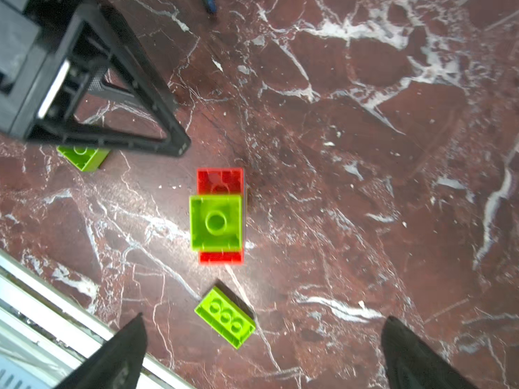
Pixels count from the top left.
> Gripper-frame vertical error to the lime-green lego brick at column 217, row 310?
down: 0.141 meters
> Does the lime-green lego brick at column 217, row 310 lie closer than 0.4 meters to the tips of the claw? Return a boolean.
true
